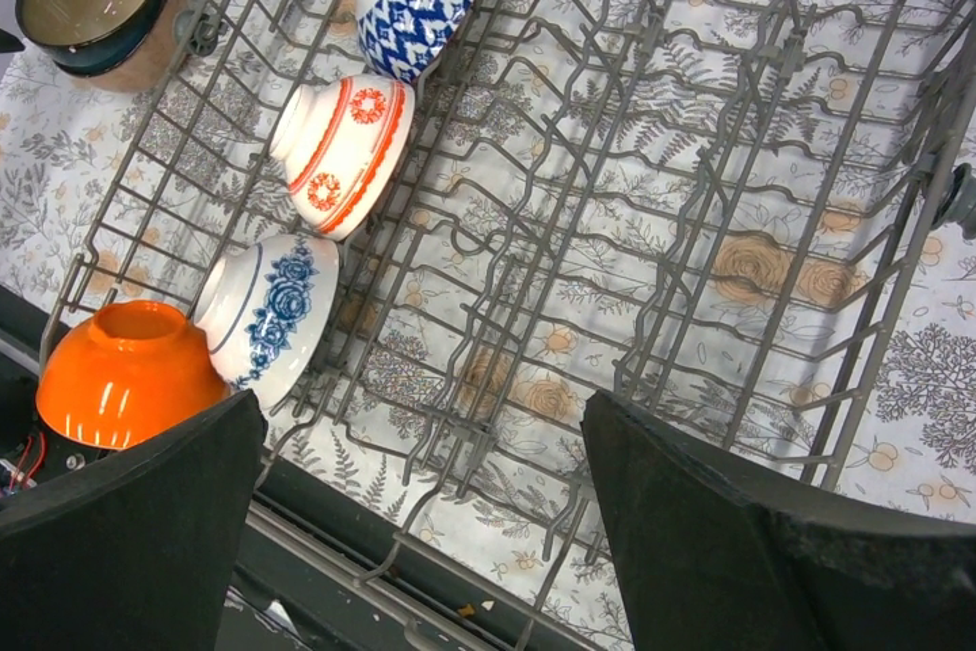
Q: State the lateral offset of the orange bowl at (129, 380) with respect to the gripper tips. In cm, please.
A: Left: 17.3 cm
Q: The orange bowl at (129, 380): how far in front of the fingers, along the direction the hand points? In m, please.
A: 0.117 m
